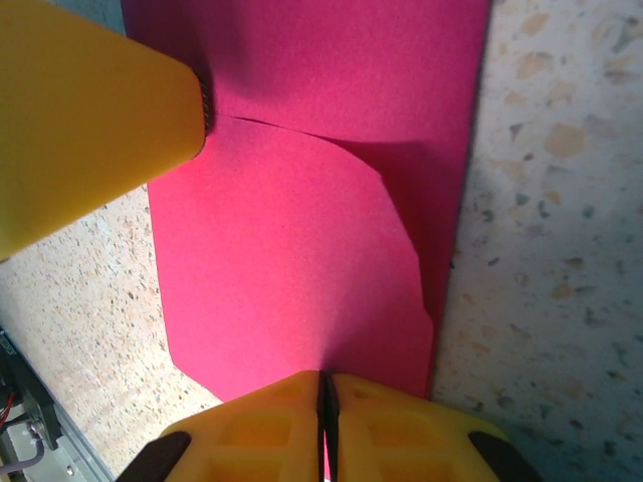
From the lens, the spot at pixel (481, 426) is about 63mm away.
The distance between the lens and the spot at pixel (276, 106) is 77mm.
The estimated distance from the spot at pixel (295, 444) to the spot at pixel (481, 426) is 30mm.
